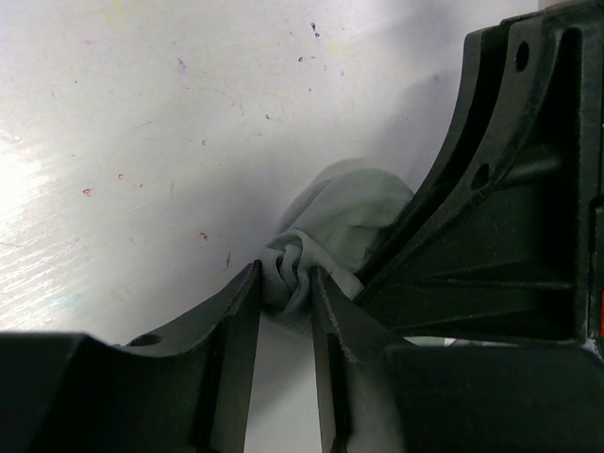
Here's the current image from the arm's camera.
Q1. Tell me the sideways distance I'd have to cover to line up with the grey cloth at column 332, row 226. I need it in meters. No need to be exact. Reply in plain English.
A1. That's 0.02 metres right.

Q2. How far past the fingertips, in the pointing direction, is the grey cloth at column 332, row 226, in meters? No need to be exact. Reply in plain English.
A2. I'd say 0.02 metres.

